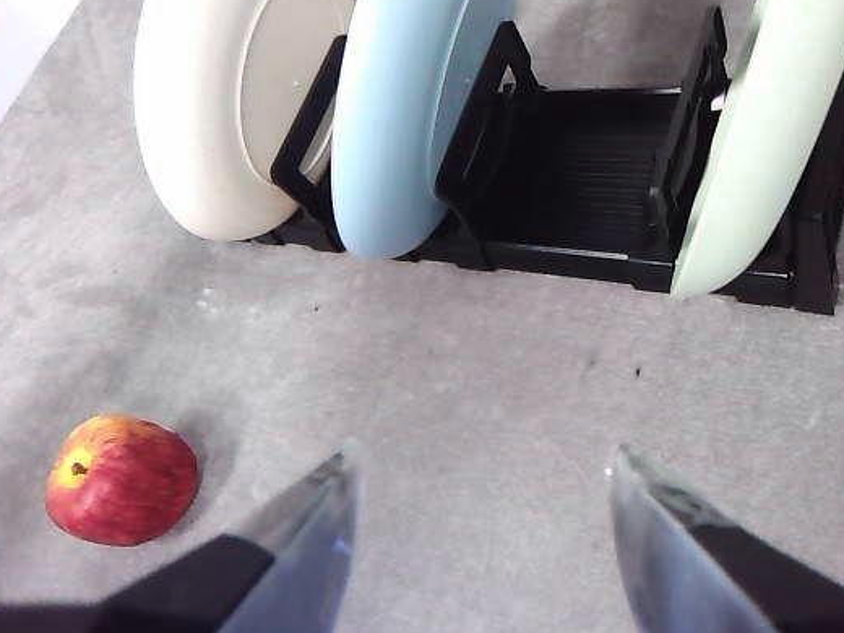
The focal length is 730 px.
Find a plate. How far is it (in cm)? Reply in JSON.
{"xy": [241, 20], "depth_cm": 36.4}
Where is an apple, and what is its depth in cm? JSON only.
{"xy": [125, 477], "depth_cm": 39.0}
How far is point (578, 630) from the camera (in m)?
0.315
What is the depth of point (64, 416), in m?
0.527
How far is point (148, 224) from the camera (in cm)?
58.4
